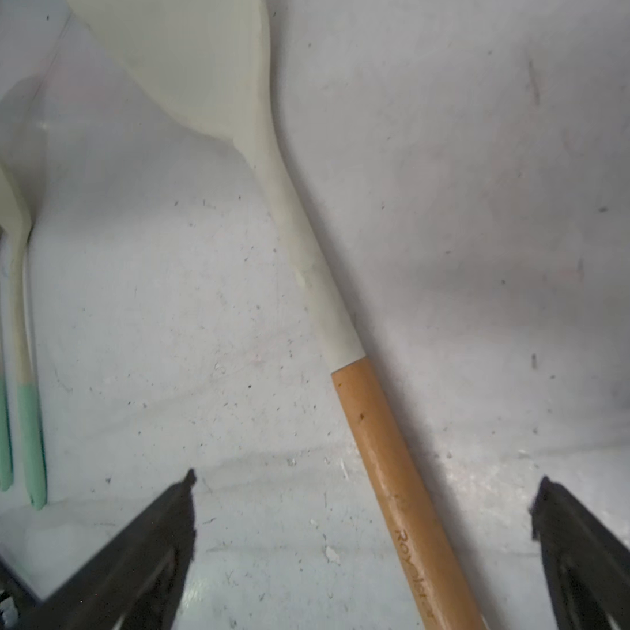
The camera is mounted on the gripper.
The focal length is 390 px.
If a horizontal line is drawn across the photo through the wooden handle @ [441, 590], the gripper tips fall above it.
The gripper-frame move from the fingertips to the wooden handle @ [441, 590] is 2.6 centimetres right, 6.5 centimetres down and 1.6 centimetres forward.
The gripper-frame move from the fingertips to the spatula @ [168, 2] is 9.7 centimetres left, 11.8 centimetres up and 15.9 centimetres forward.
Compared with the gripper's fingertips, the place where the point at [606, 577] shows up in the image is lower.
